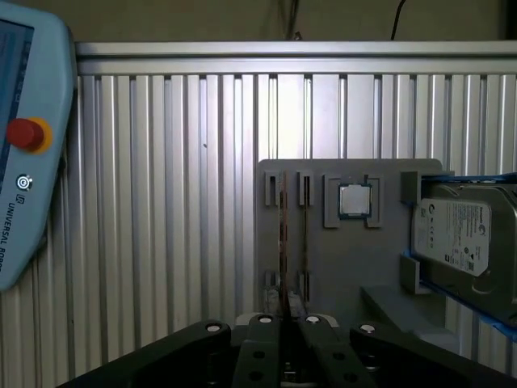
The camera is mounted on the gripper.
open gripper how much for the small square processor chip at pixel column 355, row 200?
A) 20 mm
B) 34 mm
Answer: B) 34 mm
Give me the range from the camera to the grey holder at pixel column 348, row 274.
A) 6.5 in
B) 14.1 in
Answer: B) 14.1 in
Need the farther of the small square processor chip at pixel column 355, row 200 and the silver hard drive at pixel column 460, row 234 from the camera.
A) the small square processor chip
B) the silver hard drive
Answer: A) the small square processor chip
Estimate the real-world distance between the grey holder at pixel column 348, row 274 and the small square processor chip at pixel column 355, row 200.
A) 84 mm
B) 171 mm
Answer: A) 84 mm
